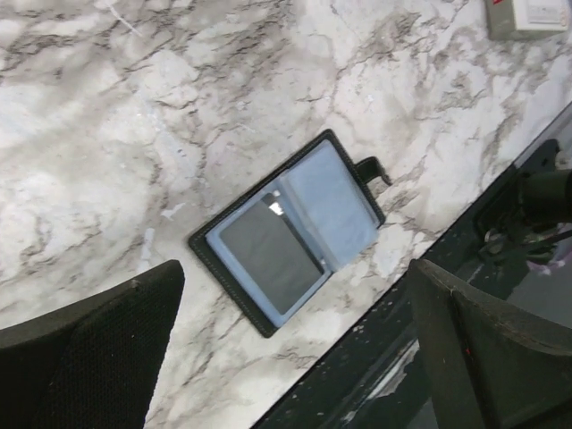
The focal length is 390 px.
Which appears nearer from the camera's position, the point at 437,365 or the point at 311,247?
the point at 437,365

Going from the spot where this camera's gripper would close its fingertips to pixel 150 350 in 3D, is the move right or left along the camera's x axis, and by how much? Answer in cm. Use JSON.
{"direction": "left", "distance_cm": 4.5}

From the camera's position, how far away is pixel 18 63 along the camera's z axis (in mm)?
247

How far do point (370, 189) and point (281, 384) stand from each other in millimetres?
190

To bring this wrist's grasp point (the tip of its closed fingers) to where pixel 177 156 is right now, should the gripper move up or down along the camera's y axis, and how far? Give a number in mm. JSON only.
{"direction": "up", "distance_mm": 62}

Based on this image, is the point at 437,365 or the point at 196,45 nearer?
the point at 437,365

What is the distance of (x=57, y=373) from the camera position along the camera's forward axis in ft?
0.256

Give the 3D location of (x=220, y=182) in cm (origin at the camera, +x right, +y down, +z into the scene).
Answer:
(-4.9, -2.4, 30.0)

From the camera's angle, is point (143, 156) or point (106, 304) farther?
point (143, 156)

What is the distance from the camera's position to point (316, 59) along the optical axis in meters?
0.339

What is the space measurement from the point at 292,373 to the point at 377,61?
0.297m

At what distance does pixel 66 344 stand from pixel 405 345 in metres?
0.357

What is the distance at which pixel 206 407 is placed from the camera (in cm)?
29.4

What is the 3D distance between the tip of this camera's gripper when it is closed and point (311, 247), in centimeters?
17.4

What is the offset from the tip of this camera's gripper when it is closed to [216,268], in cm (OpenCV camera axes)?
(-5.4, 2.0, 14.2)

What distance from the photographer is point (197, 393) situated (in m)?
0.290

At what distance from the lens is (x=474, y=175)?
42.9 cm

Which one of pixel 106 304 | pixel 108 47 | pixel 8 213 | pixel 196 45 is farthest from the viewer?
pixel 196 45

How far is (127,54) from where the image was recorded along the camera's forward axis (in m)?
0.273

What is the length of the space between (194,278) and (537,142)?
0.463 meters

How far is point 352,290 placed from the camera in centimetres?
35.2

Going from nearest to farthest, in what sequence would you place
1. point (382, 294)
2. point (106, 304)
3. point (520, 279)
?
1. point (106, 304)
2. point (382, 294)
3. point (520, 279)

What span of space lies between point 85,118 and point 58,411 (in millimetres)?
226

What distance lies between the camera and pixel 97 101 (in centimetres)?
26.5

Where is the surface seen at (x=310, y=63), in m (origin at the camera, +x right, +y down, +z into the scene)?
(0.022, -0.130, 0.336)

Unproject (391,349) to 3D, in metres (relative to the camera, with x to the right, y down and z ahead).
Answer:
(0.105, 0.133, 0.374)

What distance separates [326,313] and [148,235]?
0.163 meters
